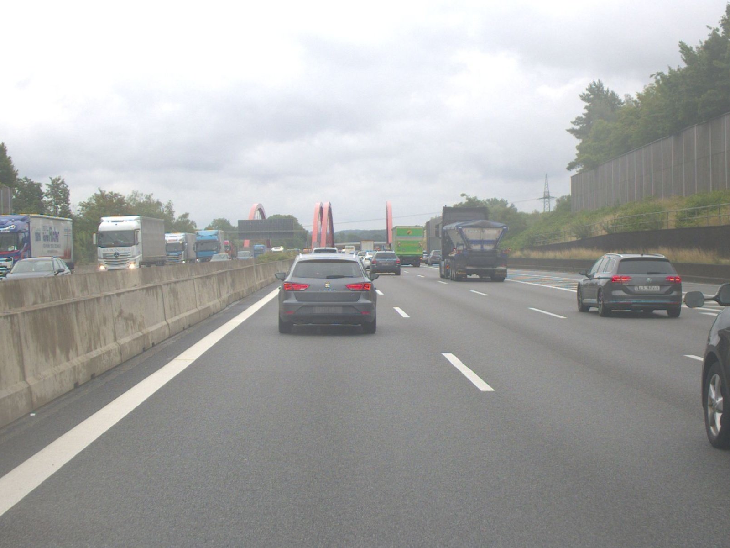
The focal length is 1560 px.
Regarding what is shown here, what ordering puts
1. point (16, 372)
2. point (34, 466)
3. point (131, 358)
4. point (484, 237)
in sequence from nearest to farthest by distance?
point (34, 466), point (16, 372), point (131, 358), point (484, 237)

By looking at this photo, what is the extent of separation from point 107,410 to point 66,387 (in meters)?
0.97

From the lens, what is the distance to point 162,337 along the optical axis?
23250 mm

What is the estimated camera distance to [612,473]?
424 inches

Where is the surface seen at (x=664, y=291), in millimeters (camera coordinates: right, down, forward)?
(6345, 357, 33269)

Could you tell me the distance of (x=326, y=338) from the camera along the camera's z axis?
2595 centimetres

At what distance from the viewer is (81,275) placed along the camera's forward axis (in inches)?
1619

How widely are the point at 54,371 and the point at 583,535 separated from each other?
7.71 metres

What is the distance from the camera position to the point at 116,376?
1830cm

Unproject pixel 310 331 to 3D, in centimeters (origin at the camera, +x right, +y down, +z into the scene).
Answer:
(-97, 103, 2819)

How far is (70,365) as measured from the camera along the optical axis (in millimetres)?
15905

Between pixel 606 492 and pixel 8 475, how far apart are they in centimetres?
389

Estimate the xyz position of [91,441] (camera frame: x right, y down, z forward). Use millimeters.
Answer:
(-2129, 1297, 12148)

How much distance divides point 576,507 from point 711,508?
32.3 inches

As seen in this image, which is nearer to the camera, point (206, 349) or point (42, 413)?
point (42, 413)

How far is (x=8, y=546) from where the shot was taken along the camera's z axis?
789 cm

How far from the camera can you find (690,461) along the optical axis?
11467 millimetres

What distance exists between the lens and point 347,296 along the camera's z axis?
2532cm

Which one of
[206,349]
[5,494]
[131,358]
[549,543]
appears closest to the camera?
[549,543]

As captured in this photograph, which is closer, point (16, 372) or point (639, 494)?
point (639, 494)

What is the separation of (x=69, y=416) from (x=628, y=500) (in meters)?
5.88

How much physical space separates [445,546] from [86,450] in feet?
14.3

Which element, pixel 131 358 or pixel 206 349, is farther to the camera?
pixel 206 349
